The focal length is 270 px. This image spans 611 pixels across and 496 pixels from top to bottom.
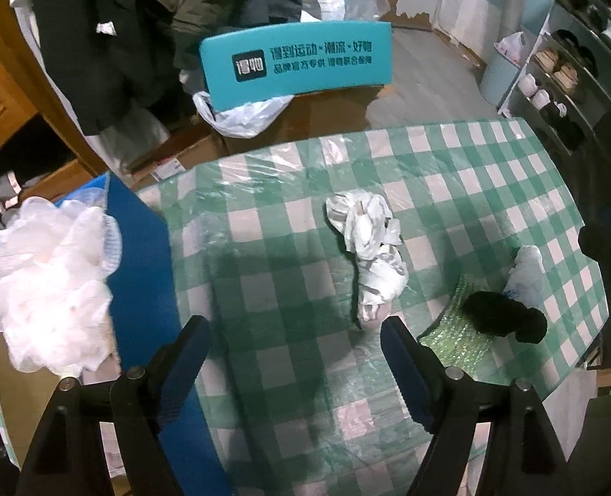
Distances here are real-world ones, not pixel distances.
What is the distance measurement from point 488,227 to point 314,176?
233 mm

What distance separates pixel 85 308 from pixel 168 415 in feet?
0.353

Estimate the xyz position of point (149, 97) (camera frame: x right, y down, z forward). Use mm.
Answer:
(-296, -290, 384)

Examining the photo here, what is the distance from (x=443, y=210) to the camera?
11.30 inches

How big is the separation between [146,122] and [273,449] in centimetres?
79.1

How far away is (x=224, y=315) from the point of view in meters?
0.223

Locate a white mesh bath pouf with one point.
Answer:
(47, 285)

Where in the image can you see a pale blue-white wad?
(523, 272)

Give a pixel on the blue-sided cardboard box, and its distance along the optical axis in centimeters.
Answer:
(145, 268), 19.1 centimeters

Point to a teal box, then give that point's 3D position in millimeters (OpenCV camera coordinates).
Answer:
[296, 65], at (-12, -307, 368)

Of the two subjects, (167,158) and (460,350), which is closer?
(460,350)

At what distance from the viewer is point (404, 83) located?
2.996ft

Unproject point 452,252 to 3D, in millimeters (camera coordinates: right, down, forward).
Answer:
(169, 5, 271)

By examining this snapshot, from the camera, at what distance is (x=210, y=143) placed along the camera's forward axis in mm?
587

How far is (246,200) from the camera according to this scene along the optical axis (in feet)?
0.881

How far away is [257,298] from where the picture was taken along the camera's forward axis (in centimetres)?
23.4

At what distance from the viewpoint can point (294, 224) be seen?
0.267 meters

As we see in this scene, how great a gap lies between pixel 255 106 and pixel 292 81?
3.06 inches

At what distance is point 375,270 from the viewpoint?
0.721 ft

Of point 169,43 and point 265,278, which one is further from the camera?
point 169,43

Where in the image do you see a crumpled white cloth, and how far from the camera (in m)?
(372, 250), 0.221 m
